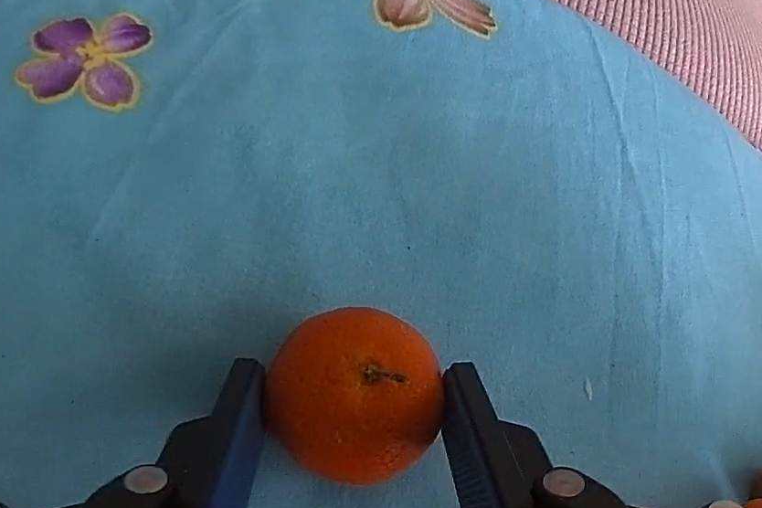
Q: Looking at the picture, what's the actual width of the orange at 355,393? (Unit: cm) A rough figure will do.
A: 4 centimetres.
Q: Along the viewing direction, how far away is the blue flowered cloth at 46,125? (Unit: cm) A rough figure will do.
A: 14 centimetres.
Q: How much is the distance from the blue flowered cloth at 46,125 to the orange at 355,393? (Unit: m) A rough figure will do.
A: 0.11 metres.
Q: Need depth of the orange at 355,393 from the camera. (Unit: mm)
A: 106 millimetres.
